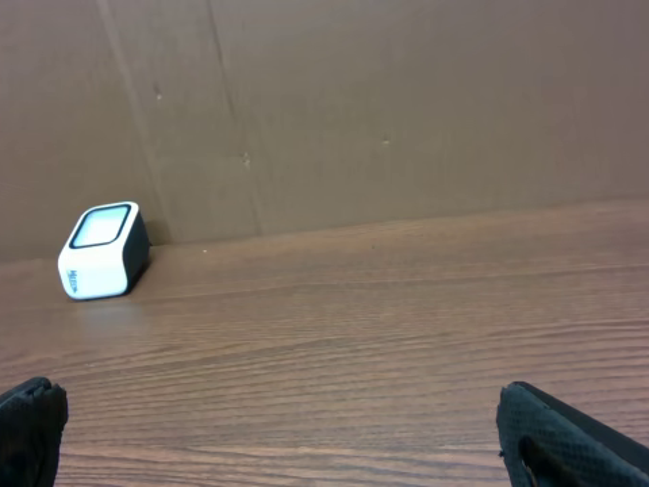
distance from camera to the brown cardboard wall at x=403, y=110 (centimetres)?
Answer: Approximately 56.9 centimetres.
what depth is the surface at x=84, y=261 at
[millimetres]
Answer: Approximately 529 millimetres.
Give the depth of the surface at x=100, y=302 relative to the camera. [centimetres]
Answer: Approximately 54.2 centimetres.
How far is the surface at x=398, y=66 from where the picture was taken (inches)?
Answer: Approximately 21.5 inches.
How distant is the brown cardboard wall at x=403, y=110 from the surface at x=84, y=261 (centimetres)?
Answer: Approximately 44.8 centimetres.
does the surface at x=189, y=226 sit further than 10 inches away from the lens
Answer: Yes.
